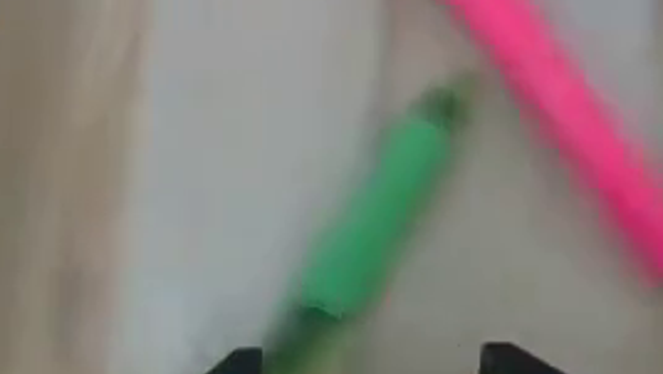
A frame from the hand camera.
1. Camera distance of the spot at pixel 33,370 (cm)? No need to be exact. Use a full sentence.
The camera depth at the spot at pixel 33,370 is 14 centimeters.
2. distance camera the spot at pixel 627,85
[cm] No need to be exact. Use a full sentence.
The distance between the lens and the spot at pixel 627,85 is 13 centimeters.
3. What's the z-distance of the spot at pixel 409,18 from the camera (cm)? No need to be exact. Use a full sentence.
Measured from the camera, the spot at pixel 409,18 is 14 centimeters away.
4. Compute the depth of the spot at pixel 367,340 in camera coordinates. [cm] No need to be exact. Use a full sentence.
The spot at pixel 367,340 lies at roughly 13 centimeters from the camera.
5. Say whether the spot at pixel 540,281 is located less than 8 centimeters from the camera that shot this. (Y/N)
N
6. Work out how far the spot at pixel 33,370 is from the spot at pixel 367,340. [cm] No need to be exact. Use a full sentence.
Measured in 3D, the distance from the spot at pixel 33,370 to the spot at pixel 367,340 is 6 centimeters.
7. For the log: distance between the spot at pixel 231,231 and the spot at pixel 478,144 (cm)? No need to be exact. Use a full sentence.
The distance from the spot at pixel 231,231 to the spot at pixel 478,144 is 4 centimeters.
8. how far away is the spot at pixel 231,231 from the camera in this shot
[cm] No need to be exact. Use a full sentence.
Relative to the camera, the spot at pixel 231,231 sits at a depth of 14 centimeters.
